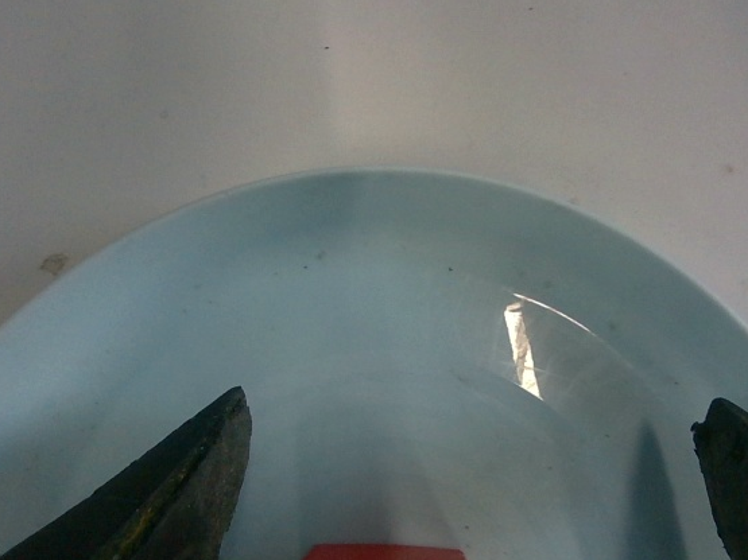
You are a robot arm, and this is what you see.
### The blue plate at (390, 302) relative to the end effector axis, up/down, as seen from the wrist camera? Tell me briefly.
Approximately 6 millimeters up.

